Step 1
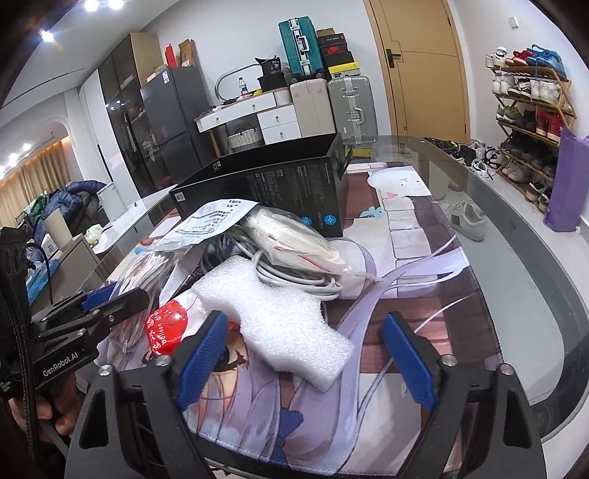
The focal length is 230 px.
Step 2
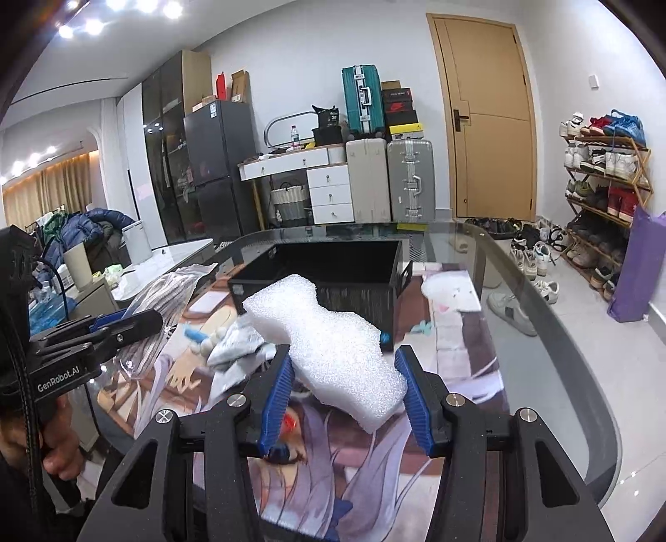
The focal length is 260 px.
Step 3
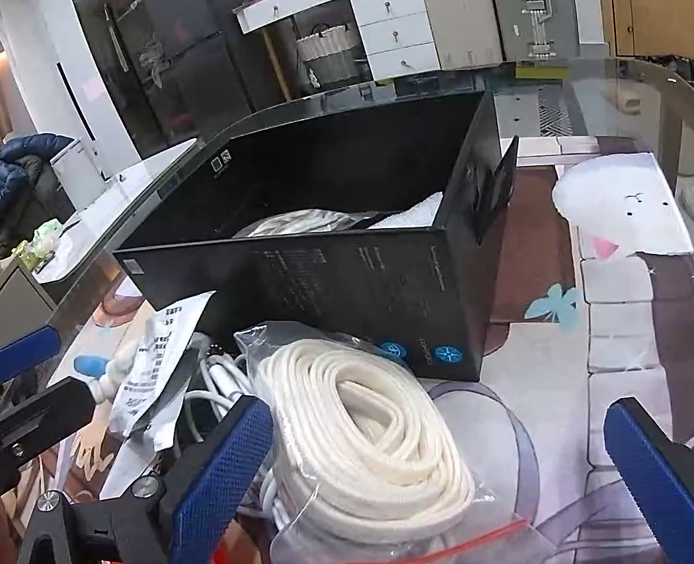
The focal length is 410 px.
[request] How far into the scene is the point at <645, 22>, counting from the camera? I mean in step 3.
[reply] 140.0 cm
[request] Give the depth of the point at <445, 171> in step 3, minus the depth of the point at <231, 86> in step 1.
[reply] -157.8 cm
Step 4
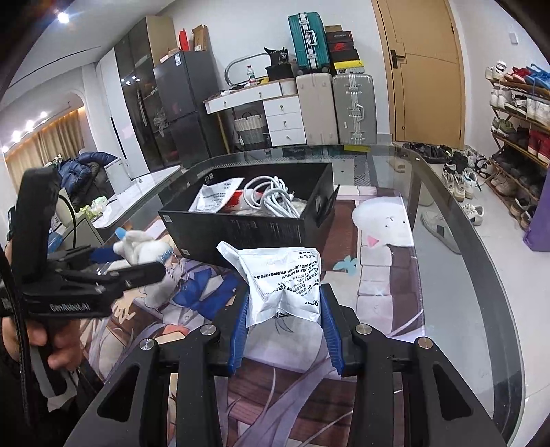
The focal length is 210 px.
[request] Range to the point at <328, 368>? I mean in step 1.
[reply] 9.3 cm
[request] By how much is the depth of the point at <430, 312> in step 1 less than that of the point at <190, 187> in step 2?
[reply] 211.4 cm
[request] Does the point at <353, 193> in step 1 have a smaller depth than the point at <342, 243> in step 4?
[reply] nope
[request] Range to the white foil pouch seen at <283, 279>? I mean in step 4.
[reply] 11.6 cm
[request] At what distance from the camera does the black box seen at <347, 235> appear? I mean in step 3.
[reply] 12.2 cm
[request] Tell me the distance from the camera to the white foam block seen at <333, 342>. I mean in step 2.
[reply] 11.4 cm
